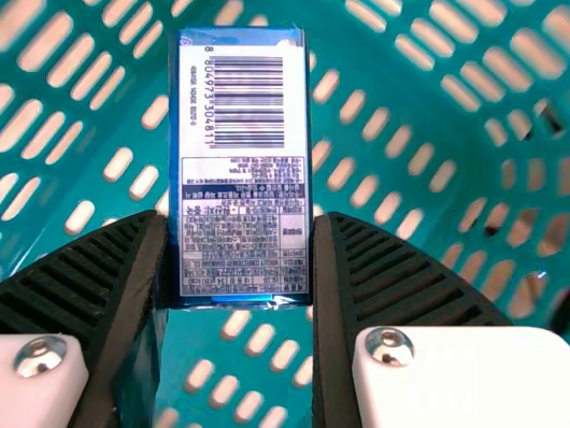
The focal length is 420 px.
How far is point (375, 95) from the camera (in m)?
0.257
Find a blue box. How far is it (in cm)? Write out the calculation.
Pixel: (243, 177)
Endpoints: (237, 28), (240, 304)
Size in the image = √((240 − 237)² + (304 − 28)²) = 276 px
Actual size ≈ 7.7 cm
Distance from the camera = focal length × actual size ÷ size in the image = 420 × 7.7 ÷ 276 = 11.7 cm
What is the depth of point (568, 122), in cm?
18.9
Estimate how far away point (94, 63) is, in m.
0.185
